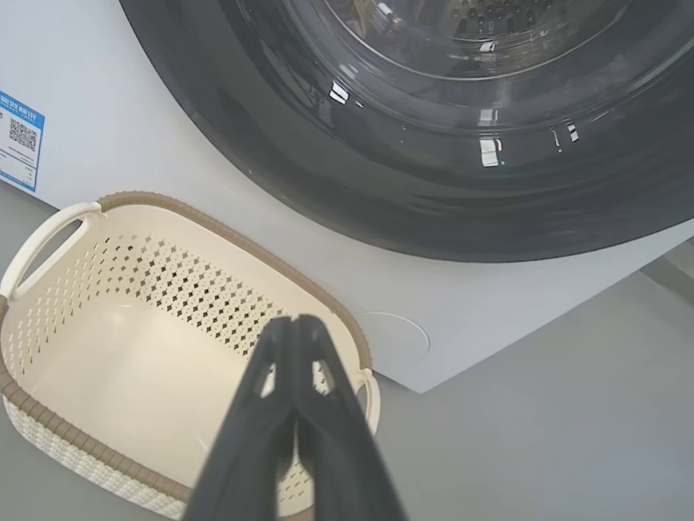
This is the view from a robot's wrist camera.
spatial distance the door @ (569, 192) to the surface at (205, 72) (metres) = 0.269
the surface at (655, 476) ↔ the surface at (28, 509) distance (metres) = 0.947
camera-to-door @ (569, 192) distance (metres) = 0.357
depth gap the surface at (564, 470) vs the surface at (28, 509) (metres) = 0.384
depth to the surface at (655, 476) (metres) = 0.878
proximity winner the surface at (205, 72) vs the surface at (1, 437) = surface at (205, 72)
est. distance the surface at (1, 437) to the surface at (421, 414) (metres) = 0.470
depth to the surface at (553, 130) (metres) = 0.351
